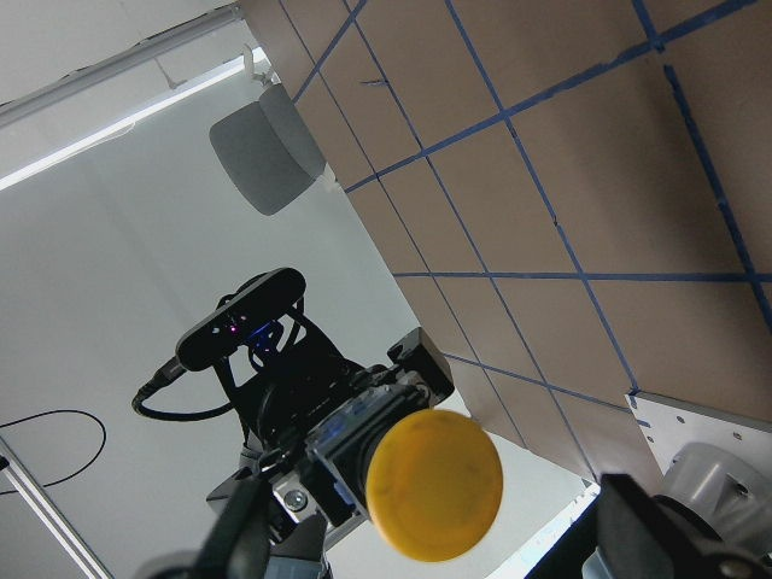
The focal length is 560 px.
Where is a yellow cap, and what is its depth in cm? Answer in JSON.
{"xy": [436, 479], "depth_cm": 15.6}
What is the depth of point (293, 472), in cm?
24.0
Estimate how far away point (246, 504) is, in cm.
13.2
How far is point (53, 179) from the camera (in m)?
2.17
